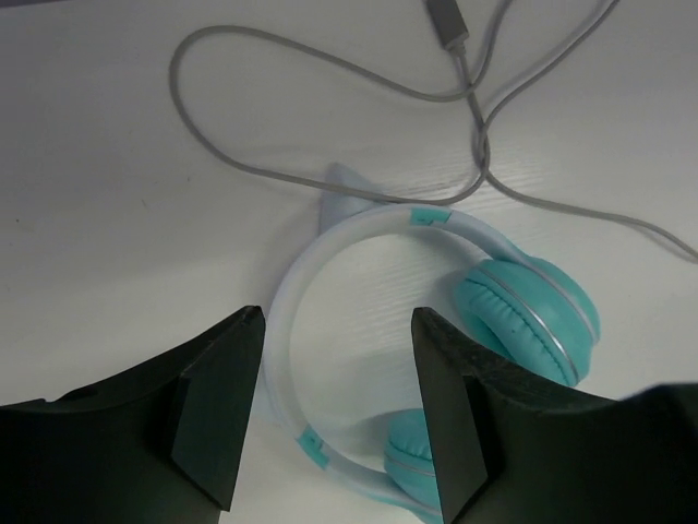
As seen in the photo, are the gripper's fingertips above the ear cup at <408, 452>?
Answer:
yes
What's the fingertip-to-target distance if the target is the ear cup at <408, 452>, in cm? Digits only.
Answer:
11.7
